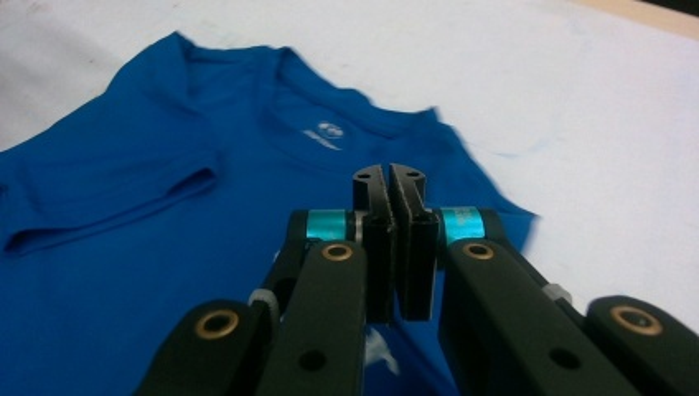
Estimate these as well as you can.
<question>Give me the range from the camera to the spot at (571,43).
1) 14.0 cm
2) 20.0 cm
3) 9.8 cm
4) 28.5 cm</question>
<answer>4)</answer>
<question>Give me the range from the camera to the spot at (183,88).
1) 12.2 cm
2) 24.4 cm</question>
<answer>2)</answer>
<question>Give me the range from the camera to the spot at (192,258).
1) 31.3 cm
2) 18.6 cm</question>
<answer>2)</answer>
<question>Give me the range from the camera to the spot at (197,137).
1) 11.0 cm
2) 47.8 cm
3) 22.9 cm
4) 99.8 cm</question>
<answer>3)</answer>
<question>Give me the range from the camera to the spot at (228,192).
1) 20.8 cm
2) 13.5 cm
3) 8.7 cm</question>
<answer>1)</answer>
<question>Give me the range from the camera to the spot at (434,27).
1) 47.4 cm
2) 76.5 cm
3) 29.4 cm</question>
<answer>3)</answer>
